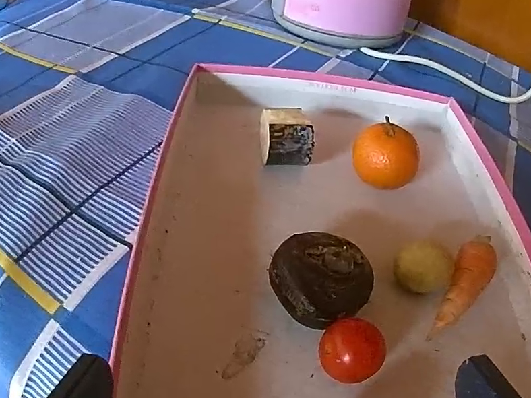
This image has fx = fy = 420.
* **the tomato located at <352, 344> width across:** 2.5 cm
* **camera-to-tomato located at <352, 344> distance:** 14.5 cm
